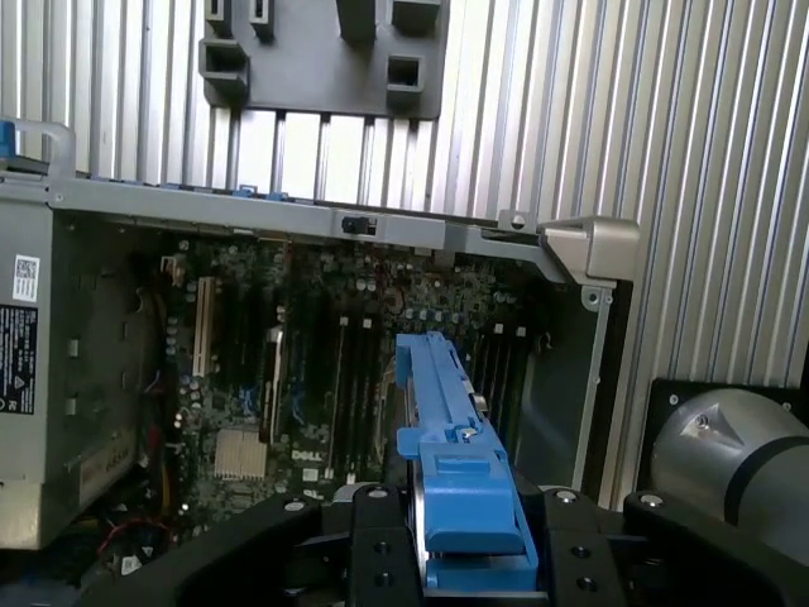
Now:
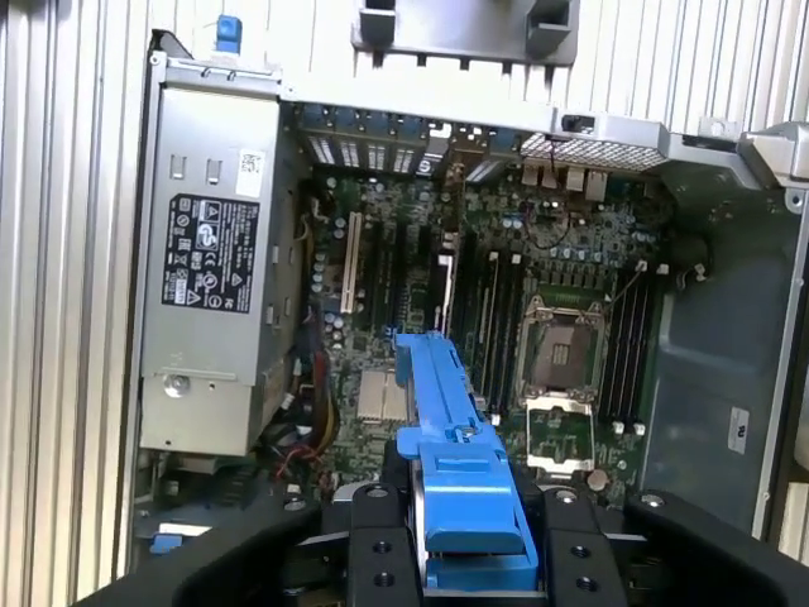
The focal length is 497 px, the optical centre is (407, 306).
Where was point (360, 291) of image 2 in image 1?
[215, 354]
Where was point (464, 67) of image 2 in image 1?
[326, 122]
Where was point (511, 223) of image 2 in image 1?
[365, 285]
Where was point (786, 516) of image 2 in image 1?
hidden
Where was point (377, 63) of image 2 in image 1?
[234, 119]
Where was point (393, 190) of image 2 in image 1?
[247, 252]
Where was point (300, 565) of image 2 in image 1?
on the gripper
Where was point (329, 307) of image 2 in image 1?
[185, 369]
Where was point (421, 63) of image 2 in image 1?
[281, 118]
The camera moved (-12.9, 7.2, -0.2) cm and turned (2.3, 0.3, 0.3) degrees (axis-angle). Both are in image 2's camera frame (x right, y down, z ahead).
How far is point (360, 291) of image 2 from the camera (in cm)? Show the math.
In image 1: (215, 354)
Lens distortion: small
Corrected for the turn = (215, 354) rotated by (-2.3, -0.3, -0.3) degrees = (211, 375)
Shift in x = 211 - 360 = -149 px
Pixels from centre = 211 - 407 = -196 px
Depth = (focal length × move right - pixels from centre × move ahead) / shift = (497 × (-12.9) - (-196) × (-0.2)) / (-149) = (-6411.3 - 39.2) / (-149) = -6450.5 / (-149) = 43.3 cm
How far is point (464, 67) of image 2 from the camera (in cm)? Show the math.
In image 1: (326, 122)
Lens distortion: small
Corrected for the turn = (326, 122) rotated by (-2.3, -0.3, -0.3) degrees = (324, 145)
Shift in x = 324 - 464 = -140 px
Pixels from centre = 324 - 407 = -83 px
Depth = (focal length × move right - pixels from centre × move ahead) / shift = (497 × (-12.9) - (-83) × (-0.2)) / (-140) = (-6411.3 - 16.6) / (-140) = -6427.9 / (-140) = 45.9 cm
